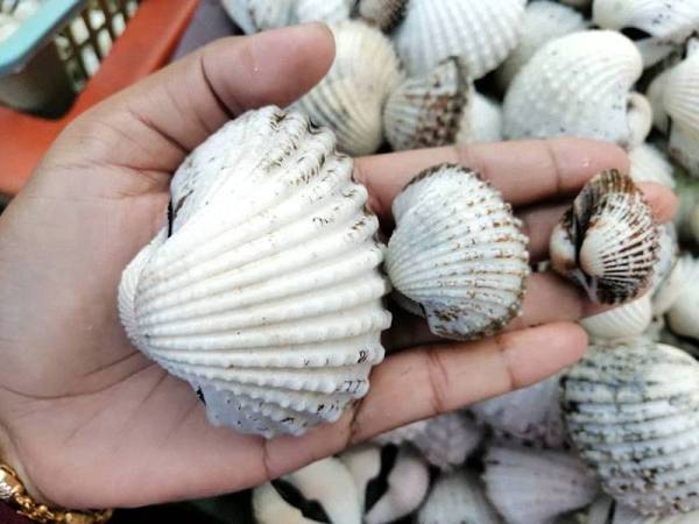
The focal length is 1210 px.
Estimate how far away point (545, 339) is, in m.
0.303
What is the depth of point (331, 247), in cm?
27.4
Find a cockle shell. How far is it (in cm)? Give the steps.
Position in the image: (263, 277)
Endpoints: (263, 110), (266, 436)
Size in pixels = √((266 - 263)² + (436 - 110)²) = 326 px
Actual size ≈ 7.3 cm
Distance from the camera = focal length × actual size / size in pixels = 1210 × 7.3 / 326 = 27.1 cm
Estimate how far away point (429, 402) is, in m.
0.304
